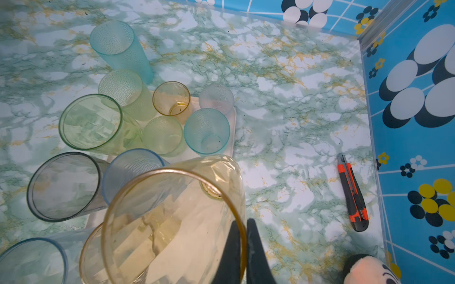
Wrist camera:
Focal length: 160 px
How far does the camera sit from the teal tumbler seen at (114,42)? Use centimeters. roughly 30.9 cm
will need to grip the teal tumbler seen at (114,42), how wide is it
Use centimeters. roughly 7.4 cm
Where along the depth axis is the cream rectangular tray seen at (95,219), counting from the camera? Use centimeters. roughly 31.7 cm
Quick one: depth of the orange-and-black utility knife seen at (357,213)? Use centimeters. roughly 36.4 cm
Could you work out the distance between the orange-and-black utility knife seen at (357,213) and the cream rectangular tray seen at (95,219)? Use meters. roughly 0.558 m
